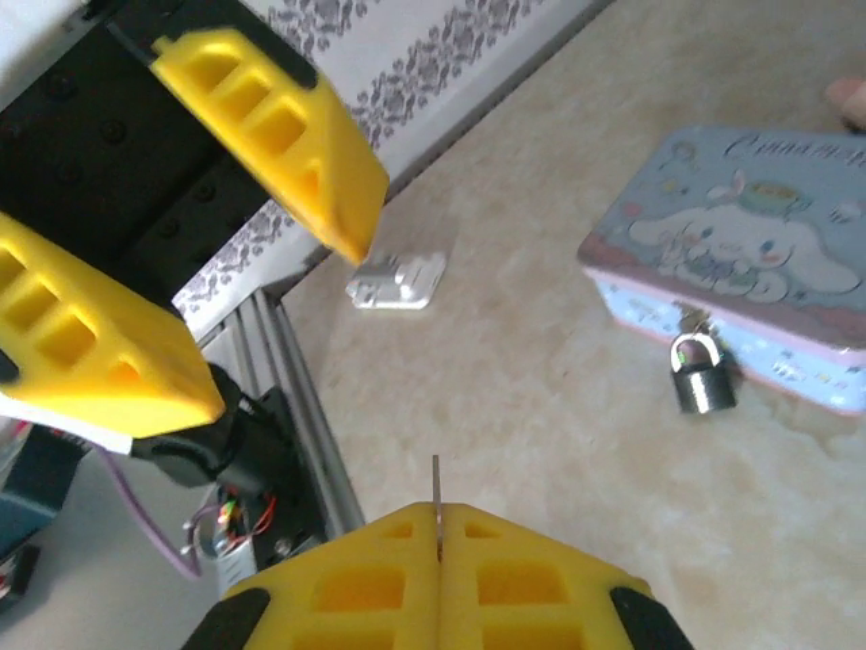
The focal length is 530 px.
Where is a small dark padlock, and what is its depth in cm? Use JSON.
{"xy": [701, 382], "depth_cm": 31.5}
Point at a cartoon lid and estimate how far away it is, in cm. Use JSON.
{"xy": [744, 222], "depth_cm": 30.1}
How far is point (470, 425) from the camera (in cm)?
42.0
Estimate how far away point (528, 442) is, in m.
0.384
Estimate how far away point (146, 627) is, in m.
0.494
